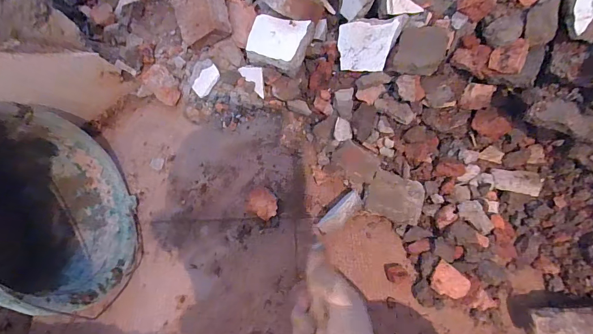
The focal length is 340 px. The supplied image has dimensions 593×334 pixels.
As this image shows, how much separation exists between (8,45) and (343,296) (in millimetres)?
528

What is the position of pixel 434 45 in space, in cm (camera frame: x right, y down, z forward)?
(20.1, -17.8, 49.4)

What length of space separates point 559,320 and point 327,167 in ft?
1.282

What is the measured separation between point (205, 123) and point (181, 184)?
0.394ft

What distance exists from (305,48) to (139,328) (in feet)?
1.651

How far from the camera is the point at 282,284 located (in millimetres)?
534

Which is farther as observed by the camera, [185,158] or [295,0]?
[185,158]

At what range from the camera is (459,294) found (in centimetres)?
50.3

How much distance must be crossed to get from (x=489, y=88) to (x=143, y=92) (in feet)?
1.941

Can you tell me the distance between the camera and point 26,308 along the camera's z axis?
350 millimetres

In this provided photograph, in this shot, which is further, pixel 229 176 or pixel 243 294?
pixel 229 176

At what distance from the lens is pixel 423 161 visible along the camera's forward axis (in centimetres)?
57.5

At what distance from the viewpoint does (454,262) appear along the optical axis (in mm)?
526

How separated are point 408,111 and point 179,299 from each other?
0.472 meters

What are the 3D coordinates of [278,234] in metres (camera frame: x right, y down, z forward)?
(-0.030, 0.111, 0.555)

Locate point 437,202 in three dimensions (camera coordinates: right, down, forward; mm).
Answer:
(228, 58, 545)

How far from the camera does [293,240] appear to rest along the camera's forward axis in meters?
0.555

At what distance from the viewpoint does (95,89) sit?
1.841 feet

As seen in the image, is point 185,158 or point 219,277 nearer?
point 219,277

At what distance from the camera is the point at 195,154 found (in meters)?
0.599

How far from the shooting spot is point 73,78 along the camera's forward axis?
1.709ft
